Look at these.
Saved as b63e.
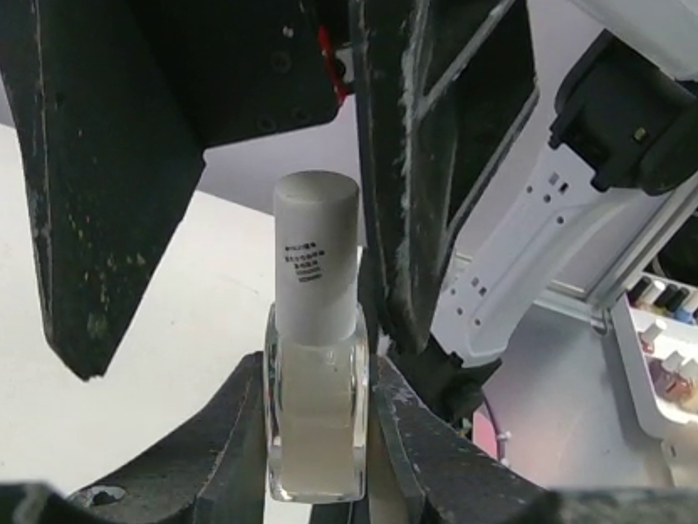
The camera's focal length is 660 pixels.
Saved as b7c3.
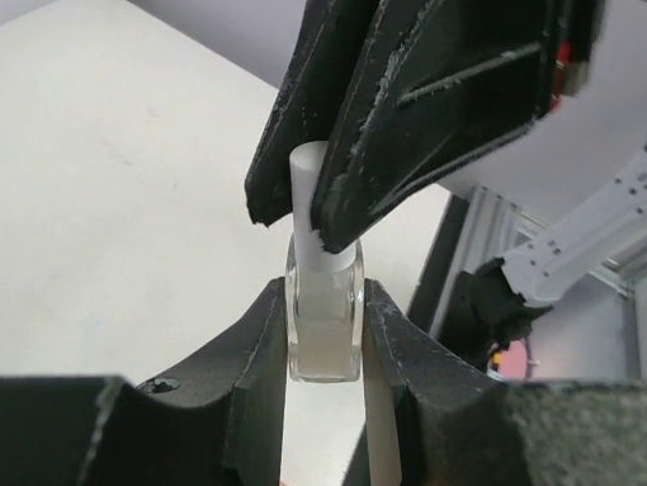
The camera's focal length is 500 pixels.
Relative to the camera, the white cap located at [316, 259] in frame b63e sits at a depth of five inches.
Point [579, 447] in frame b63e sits twenty-nine inches from the camera.
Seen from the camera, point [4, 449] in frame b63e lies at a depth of twenty-one inches.
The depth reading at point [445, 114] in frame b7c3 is five inches.
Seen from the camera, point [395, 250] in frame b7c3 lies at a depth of twenty-eight inches.
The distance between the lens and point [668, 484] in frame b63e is twenty-nine inches.
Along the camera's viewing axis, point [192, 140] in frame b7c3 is twenty-eight inches out.
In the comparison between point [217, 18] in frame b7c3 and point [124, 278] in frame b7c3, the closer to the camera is point [124, 278] in frame b7c3.
